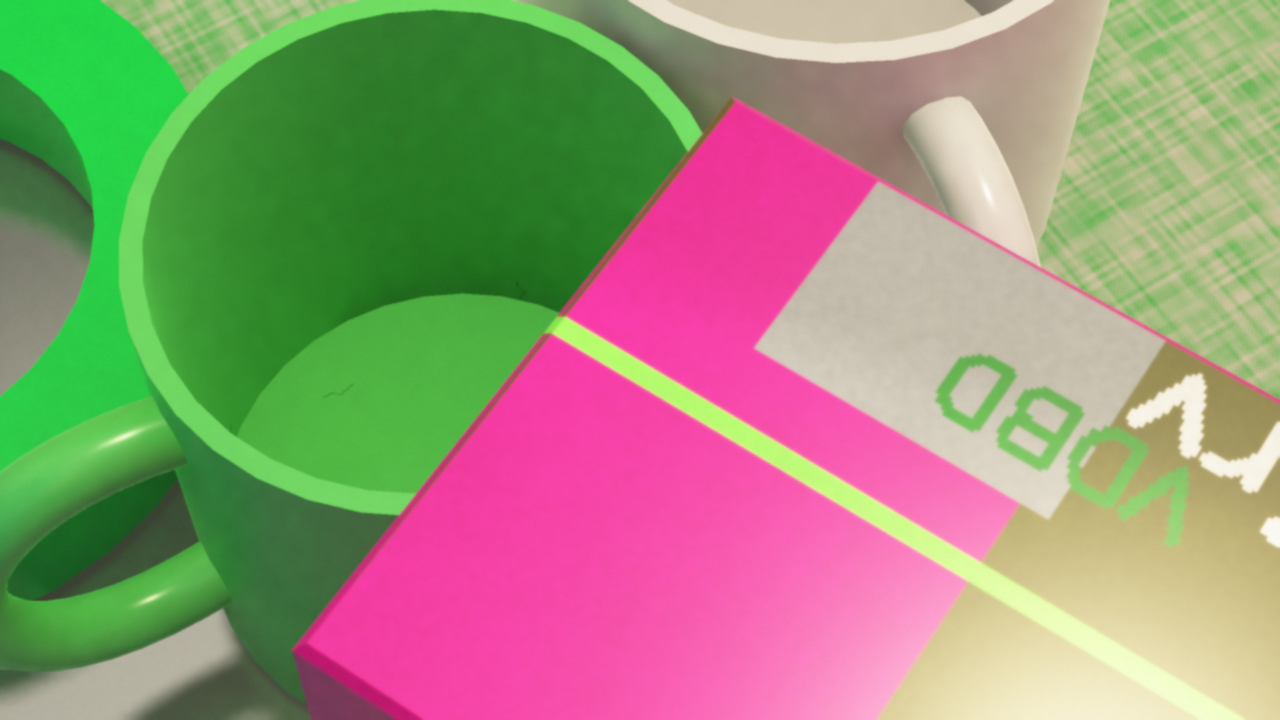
The surface at (123, 22) lies at roughly 409 mm from the camera.
Looking through the camera, the surface at (985, 181) is about 333 mm away.
The estimated distance from the mug near (335, 301) to the surface at (123, 22) is 58 mm.
The distance from the camera to the surface at (374, 439) is 395 mm.
The mug near (335, 301) has a depth from the camera of 398 mm.
From the camera's viewpoint, the farther of the surface at (882, 114) and the surface at (784, 143) is the surface at (882, 114).
Straight-line distance, the surface at (784, 143) to the surface at (882, 114): 149 mm.
